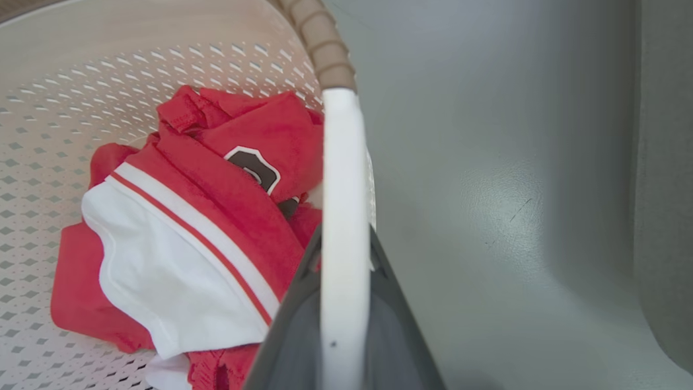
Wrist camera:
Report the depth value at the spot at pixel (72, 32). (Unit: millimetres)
159
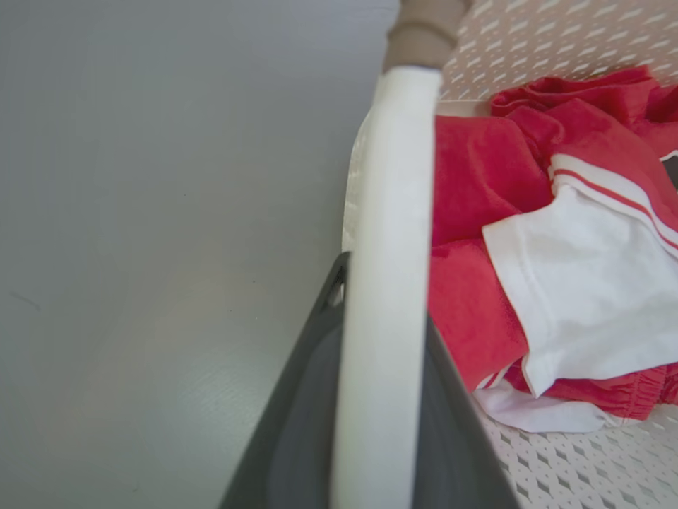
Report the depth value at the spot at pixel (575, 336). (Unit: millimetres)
171
